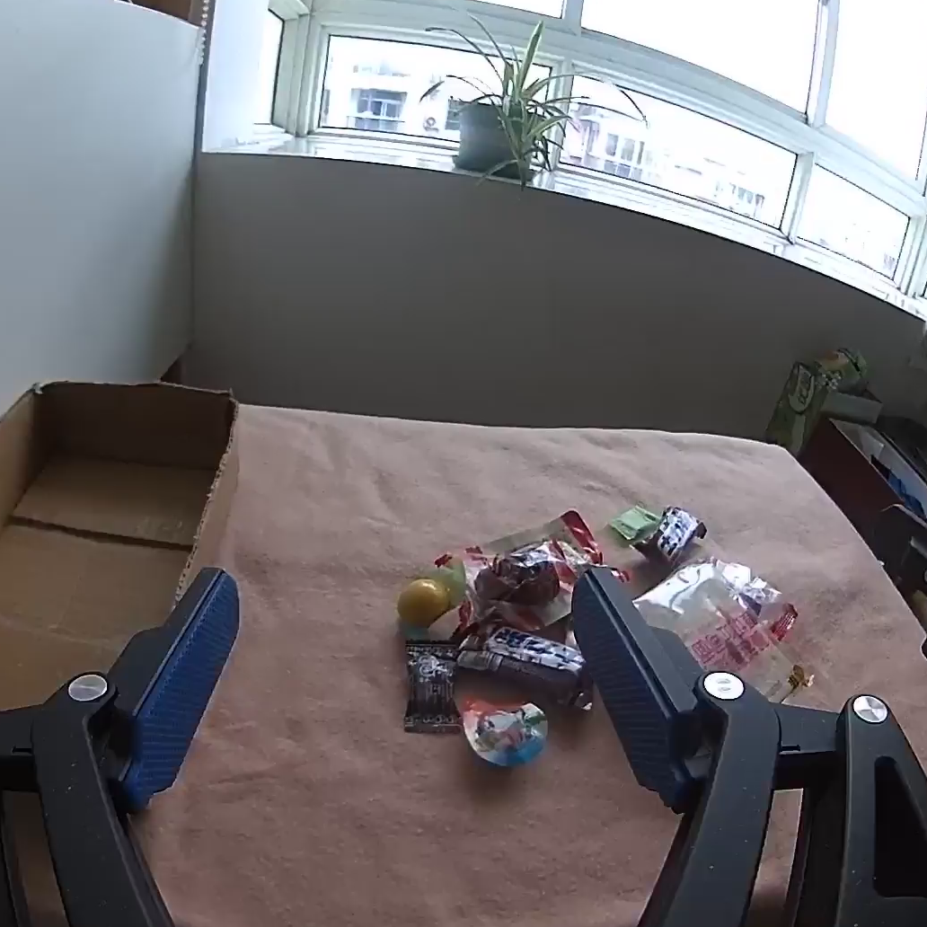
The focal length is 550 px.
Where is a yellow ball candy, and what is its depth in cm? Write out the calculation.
Pixel: (423, 600)
Edge pixels: (401, 619), (444, 583)
Size in the image = √((444 − 401)² + (619 − 583)²) = 56 px
True size ≈ 3.0 cm
Depth = focal length × true size / size in the image = 550 × 3.0 / 56 = 29.5 cm
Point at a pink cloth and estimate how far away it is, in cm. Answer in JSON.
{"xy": [318, 839], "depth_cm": 18.5}
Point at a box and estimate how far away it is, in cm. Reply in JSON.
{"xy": [64, 535], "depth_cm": 29.9}
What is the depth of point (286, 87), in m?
1.229
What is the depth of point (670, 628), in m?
0.255
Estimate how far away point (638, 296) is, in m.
0.816
